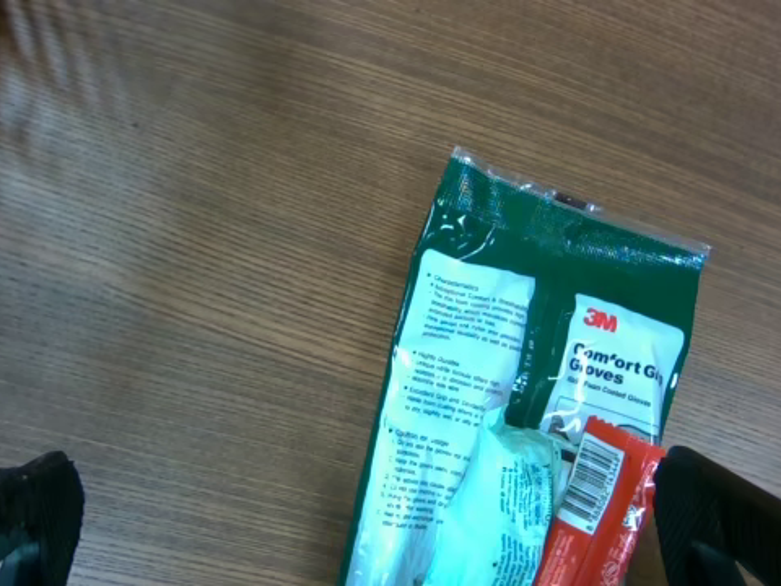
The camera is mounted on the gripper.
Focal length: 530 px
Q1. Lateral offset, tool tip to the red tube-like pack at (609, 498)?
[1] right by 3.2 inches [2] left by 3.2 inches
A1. 1

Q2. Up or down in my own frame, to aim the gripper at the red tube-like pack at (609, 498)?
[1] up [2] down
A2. 2

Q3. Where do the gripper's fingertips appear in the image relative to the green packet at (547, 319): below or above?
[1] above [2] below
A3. 2

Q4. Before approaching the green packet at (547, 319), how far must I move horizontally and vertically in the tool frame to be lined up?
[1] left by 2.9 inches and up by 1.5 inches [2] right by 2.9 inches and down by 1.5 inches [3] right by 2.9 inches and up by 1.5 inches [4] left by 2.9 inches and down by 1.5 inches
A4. 2

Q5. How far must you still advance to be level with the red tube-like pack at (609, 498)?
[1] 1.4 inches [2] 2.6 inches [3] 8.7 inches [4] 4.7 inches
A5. 2

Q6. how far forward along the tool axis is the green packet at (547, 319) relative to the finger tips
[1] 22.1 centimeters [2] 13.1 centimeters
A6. 2

